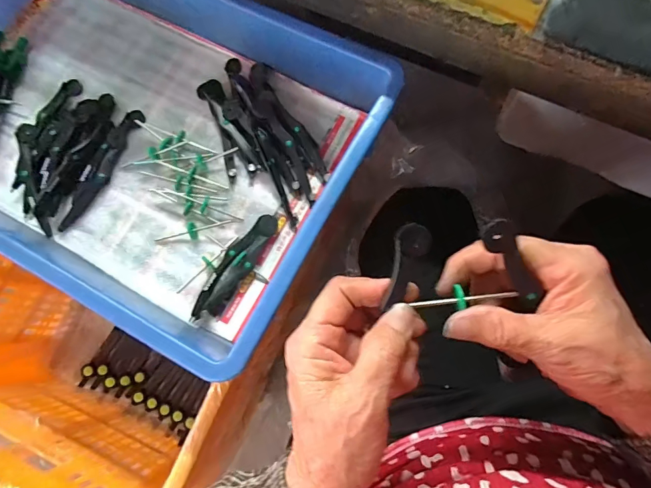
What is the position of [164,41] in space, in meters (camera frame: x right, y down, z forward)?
(-0.176, -0.222, 0.434)

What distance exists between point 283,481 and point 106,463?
1.035 ft

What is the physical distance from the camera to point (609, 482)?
0.238m

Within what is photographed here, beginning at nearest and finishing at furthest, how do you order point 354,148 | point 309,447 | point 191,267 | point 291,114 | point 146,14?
point 309,447
point 354,148
point 191,267
point 291,114
point 146,14

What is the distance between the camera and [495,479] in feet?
0.784

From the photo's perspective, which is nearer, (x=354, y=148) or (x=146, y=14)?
(x=354, y=148)

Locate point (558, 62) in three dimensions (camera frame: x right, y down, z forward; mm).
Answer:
(161, -126, 275)

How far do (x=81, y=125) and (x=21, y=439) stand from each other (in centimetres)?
31.6

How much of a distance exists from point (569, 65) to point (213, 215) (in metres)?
0.309

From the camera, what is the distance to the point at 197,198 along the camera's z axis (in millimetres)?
374

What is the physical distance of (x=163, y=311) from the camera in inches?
13.71

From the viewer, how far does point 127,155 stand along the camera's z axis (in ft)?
1.272

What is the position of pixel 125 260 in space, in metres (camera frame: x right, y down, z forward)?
(-0.185, 0.015, 0.368)

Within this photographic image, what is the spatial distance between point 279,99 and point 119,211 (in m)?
0.192

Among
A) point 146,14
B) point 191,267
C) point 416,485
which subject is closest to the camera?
point 416,485

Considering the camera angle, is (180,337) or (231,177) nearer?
(180,337)

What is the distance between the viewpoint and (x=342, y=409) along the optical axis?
0.193 metres

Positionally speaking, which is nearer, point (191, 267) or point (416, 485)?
point (416, 485)

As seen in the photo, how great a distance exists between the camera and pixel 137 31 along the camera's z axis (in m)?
0.440

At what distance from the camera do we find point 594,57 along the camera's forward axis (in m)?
0.256

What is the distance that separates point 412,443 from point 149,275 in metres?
0.267

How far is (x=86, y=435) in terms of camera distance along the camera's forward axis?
460 mm

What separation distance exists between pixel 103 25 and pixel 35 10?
8.5 centimetres
